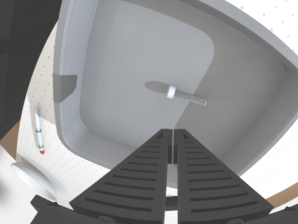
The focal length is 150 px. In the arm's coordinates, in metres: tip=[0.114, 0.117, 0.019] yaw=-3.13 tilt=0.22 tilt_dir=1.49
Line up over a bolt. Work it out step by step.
Bolt: at (184, 96)
Going straight down, the gripper lands at: (174, 94)
Offset right in the picture: about 0.009 m
Offset up in the picture: about 0.003 m
Picture right, in the arm's axes = (cos(yaw), sin(yaw)) = (cos(-3.13), sin(-3.13)) = (-1.000, -0.012)
Picture up, in the arm's axes = (-sin(yaw), cos(yaw)) = (0.012, -1.000)
Move = offset right * picture right + offset up * picture up = 0.009 * (-1.000, -0.012) + 0.003 * (0.012, -1.000) = (-0.009, -0.003) m
Target = tip + move = (0.114, 0.117) + (-0.009, -0.003) = (0.105, 0.114) m
Distance to move = sqrt((-0.009)^2 + (-0.003)^2) = 0.009 m
Lined up before the move (within 0.02 m)? 0.009 < 0.02, so yes
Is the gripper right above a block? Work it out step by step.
Block: at (171, 203)
Going straight down, the gripper lands at: (174, 94)
Offset right in the picture: about -0.001 m
Offset up in the picture: about -0.243 m
Picture right, in the arm's axes = (cos(yaw), sin(yaw)) = (cos(-3.13), sin(-3.13)) = (-1.000, -0.012)
Picture up, in the arm's axes = (-sin(yaw), cos(yaw)) = (0.012, -1.000)
Move = offset right * picture right + offset up * picture up = -0.001 * (-1.000, -0.012) + (-0.243) * (0.012, -1.000) = (-0.002, 0.243) m
Target = tip + move = (0.114, 0.117) + (-0.002, 0.243) = (0.112, 0.360) m
Distance to move = sqrt((-0.002)^2 + 0.243^2) = 0.243 m
Lined up (within 0.02 m)? 0.243 >= 0.02, so no
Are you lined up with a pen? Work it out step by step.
Pen: at (38, 128)
Going straight down, the gripper lands at: (174, 94)
Offset right in the picture: about -0.230 m
Offset up in the picture: about -0.064 m
Picture right, in the arm's axes = (cos(yaw), sin(yaw)) = (cos(-3.13), sin(-3.13)) = (-1.000, -0.012)
Picture up, in the arm's axes = (-sin(yaw), cos(yaw)) = (0.012, -1.000)
Move = offset right * picture right + offset up * picture up = -0.230 * (-1.000, -0.012) + (-0.064) * (0.012, -1.000) = (0.229, 0.067) m
Target = tip + move = (0.114, 0.117) + (0.229, 0.067) = (0.343, 0.184) m
Distance to move = sqrt(0.229^2 + 0.067^2) = 0.239 m
Lined up (within 0.02 m)? 0.239 >= 0.02, so no
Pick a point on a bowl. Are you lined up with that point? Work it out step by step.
Bowl: at (37, 177)
Going straight down, the gripper lands at: (174, 94)
Offset right in the picture: about -0.362 m
Offset up in the picture: about -0.239 m
Picture right, in the arm's axes = (cos(yaw), sin(yaw)) = (cos(-3.13), sin(-3.13)) = (-1.000, -0.012)
Picture up, in the arm's axes = (-sin(yaw), cos(yaw)) = (0.012, -1.000)
Move = offset right * picture right + offset up * picture up = -0.362 * (-1.000, -0.012) + (-0.239) * (0.012, -1.000) = (0.359, 0.243) m
Target = tip + move = (0.114, 0.117) + (0.359, 0.243) = (0.473, 0.360) m
Distance to move = sqrt(0.359^2 + 0.243^2) = 0.434 m
Lined up (within 0.02 m)? 0.434 >= 0.02, so no
